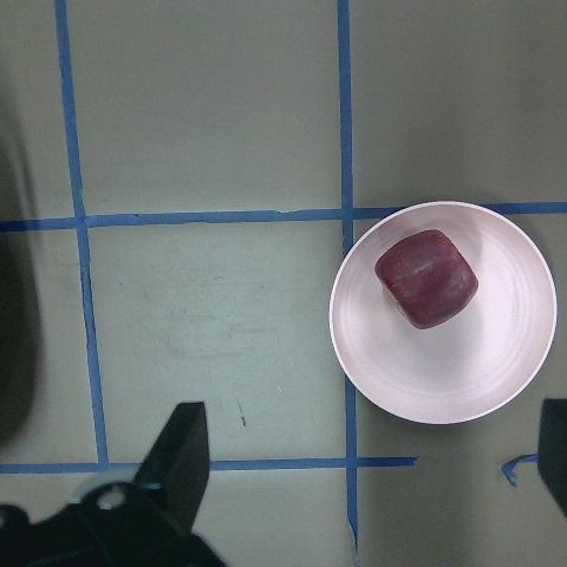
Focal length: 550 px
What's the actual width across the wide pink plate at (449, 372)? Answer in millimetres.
I'd estimate 194 millimetres.
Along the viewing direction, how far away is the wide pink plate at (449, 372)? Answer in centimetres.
The camera is 50.5 centimetres from the wide pink plate at (449, 372).
